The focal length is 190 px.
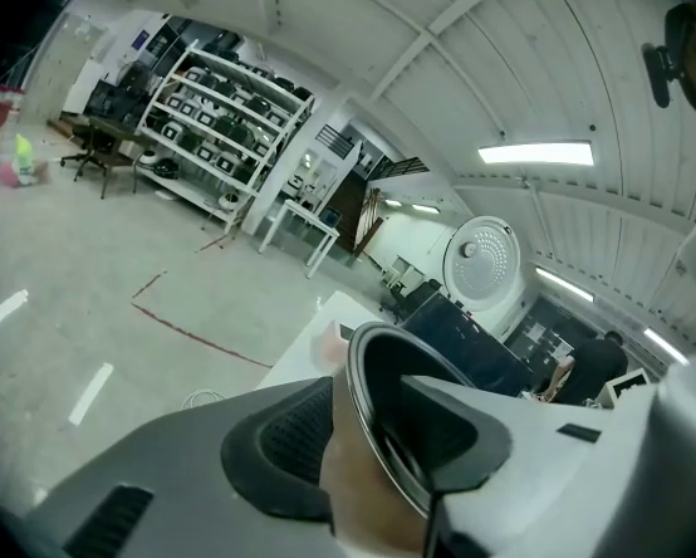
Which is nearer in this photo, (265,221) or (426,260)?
(265,221)

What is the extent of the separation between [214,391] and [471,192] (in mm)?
4279

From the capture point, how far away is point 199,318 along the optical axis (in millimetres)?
1026

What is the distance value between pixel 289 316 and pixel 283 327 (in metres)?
0.193

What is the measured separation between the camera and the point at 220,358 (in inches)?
35.72

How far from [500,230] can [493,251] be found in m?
0.065

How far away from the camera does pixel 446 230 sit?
165.47 inches

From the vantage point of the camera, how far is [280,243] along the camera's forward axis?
294.0 centimetres

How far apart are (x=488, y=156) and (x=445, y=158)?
1461 millimetres

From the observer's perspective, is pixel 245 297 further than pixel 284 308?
No

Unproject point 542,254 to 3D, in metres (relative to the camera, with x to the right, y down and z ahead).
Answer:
(3.733, -0.515, 2.602)

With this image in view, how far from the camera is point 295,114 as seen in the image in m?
1.823

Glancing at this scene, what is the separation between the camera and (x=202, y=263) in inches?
58.04

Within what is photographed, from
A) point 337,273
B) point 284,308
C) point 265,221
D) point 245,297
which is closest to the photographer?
point 245,297

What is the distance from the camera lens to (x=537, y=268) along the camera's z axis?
2461 mm

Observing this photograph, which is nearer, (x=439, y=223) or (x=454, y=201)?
(x=454, y=201)

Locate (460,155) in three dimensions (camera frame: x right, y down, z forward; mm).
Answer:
(1701, -1954, 2357)

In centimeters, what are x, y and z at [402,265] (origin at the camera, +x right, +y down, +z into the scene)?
(132.1, -32.6, 446.8)

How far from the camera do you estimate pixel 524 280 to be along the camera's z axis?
308.7cm

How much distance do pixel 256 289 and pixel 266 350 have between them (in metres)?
0.709

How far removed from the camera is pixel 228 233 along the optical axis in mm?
2256

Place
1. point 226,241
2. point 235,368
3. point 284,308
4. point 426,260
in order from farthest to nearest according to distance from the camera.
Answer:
1. point 426,260
2. point 226,241
3. point 284,308
4. point 235,368

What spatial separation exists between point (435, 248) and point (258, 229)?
12.510 feet
